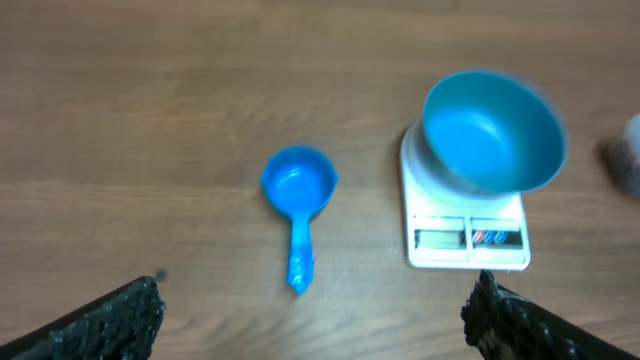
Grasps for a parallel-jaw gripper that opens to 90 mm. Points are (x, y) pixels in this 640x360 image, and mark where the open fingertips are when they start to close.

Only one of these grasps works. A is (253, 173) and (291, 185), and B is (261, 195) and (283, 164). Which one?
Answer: A

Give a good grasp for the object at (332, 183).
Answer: [[269, 225], [291, 202]]

